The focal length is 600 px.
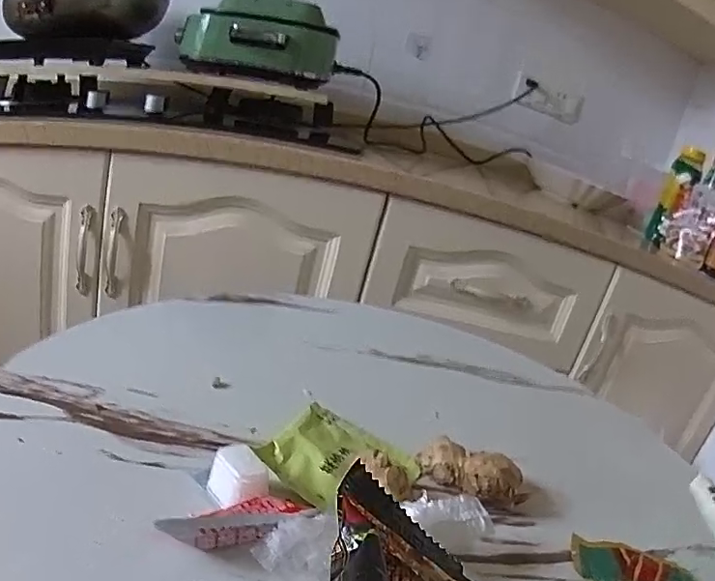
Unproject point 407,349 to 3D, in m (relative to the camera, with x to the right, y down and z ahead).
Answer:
(0.040, 0.047, 0.490)

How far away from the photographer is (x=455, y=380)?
0.46 meters

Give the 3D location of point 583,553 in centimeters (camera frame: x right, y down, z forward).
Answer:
(12.7, 13.9, 29.5)

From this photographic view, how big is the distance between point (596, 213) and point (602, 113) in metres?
0.33

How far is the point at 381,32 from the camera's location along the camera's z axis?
1.33 m

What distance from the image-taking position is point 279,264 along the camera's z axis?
915mm

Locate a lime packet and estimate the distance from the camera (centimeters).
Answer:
(328,454), 31.4 centimeters

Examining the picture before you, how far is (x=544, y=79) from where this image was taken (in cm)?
140.1

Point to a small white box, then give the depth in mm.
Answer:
[239, 474], 274 mm

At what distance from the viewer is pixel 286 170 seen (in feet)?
2.84

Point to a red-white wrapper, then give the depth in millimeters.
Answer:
(232, 527), 247 millimeters

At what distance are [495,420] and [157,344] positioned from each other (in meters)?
0.24

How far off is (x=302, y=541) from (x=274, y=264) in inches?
26.93

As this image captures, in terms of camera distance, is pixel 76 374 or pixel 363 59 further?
pixel 363 59

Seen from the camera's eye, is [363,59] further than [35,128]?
Yes

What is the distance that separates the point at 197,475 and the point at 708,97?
5.201ft

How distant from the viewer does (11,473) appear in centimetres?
24.9

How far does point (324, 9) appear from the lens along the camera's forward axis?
1296 millimetres

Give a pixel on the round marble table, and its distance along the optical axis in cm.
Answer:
[48,570], 20.4 cm

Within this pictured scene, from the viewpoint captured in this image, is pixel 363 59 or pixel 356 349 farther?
pixel 363 59

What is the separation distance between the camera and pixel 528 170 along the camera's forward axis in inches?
56.29
